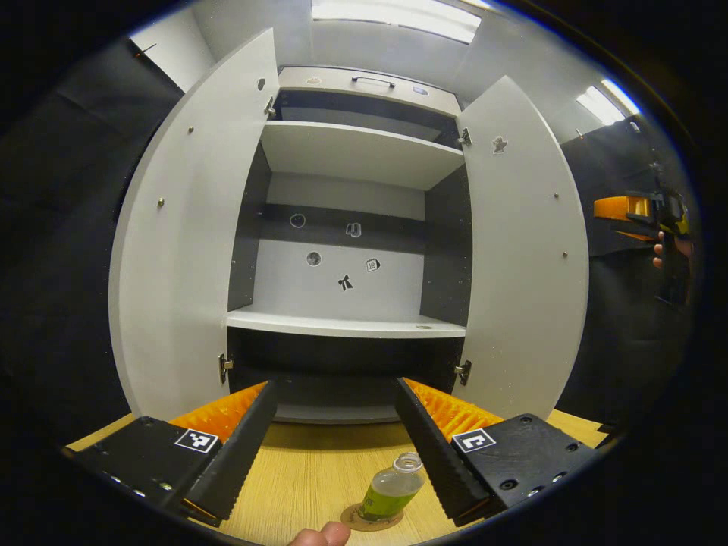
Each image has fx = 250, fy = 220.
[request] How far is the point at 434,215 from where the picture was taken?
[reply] 0.685 meters
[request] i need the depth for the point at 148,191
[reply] 0.119 meters
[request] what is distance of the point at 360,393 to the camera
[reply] 0.528 meters
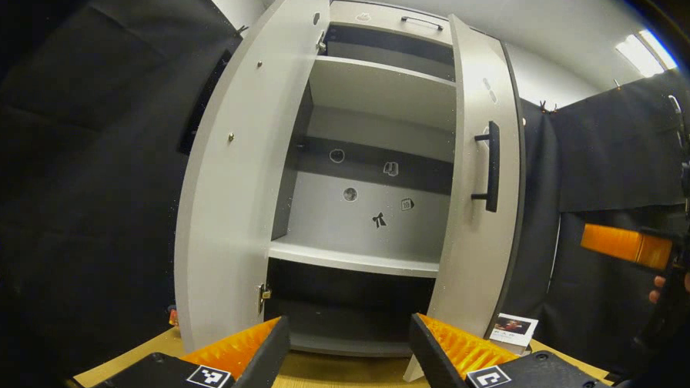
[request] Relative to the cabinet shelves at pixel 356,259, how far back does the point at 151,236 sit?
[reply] 0.247 meters
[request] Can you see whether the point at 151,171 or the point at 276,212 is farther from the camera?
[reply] The point at 151,171
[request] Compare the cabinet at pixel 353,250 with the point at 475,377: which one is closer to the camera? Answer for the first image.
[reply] The point at 475,377
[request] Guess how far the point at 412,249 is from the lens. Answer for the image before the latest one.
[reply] 0.740 meters
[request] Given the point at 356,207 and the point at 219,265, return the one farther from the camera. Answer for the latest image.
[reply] The point at 356,207
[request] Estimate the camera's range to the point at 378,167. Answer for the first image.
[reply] 0.613 meters
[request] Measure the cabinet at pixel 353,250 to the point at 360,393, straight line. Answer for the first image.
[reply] 0.436 meters
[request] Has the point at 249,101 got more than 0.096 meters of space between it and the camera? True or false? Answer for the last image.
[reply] True
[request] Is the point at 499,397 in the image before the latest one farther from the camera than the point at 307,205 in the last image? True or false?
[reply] False
